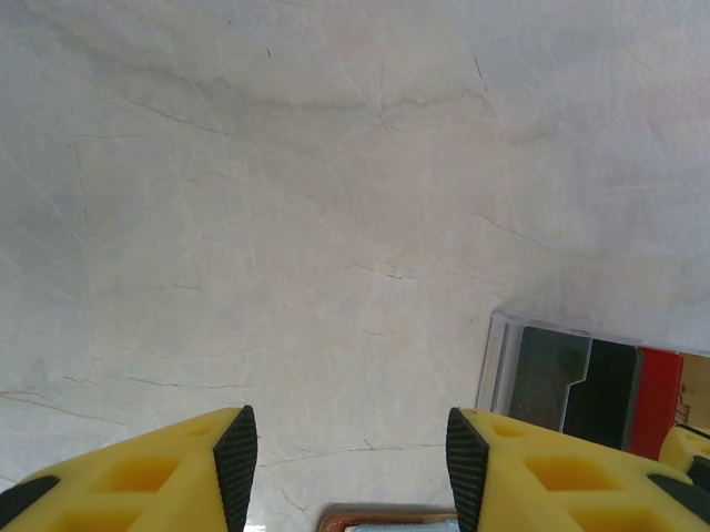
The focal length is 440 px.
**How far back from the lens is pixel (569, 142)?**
264 millimetres

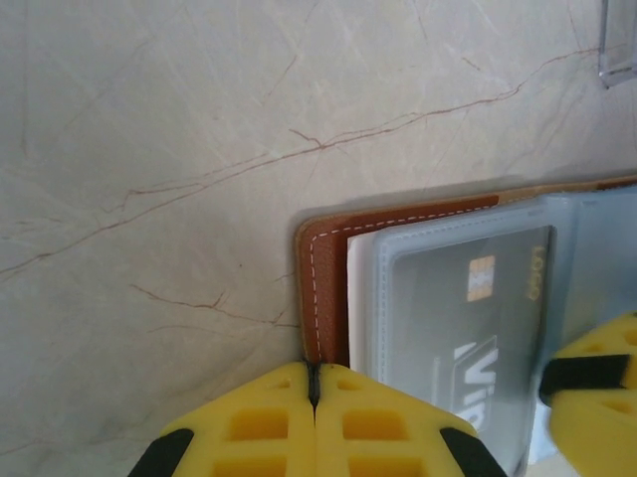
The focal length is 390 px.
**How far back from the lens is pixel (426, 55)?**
87 millimetres

